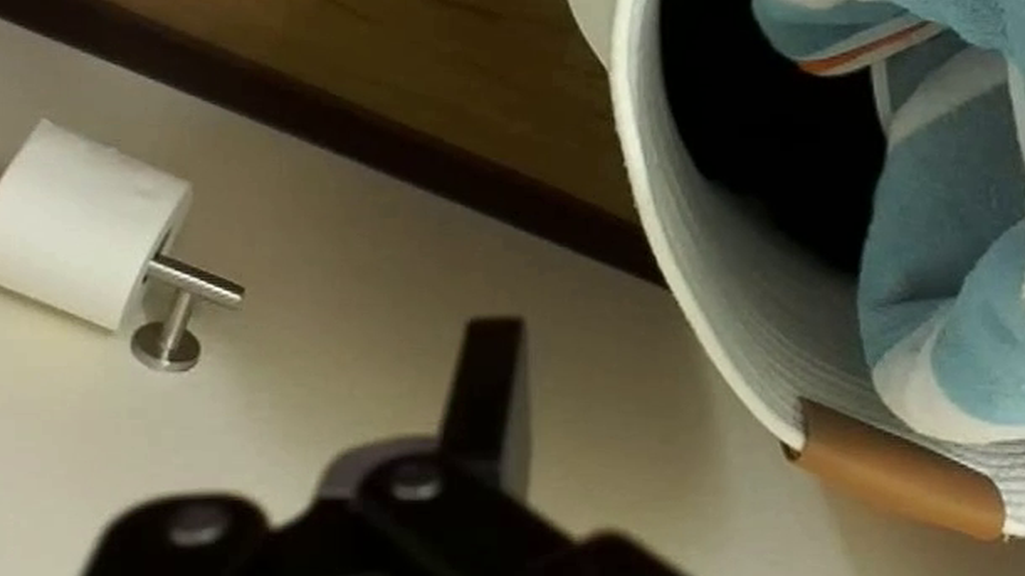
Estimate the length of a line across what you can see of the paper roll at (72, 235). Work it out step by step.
Physical size: about 11.6 cm
Edge pixels: (42, 303), (111, 149)
Apparent size = sqrt((111 - 42)^2 + (303 - 149)^2) = 169 px
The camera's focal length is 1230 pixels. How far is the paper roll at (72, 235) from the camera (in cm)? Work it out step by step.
Distance = focal length * physical size / apparent size = 1230 * 11.6 / 169 = 84.4 cm
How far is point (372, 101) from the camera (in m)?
1.361
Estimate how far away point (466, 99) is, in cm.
136.6
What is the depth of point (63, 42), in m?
1.196
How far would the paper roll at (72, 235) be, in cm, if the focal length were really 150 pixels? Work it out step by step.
Distance = focal length * physical size / apparent size = 150 * 11.6 / 169 = 10.3 cm
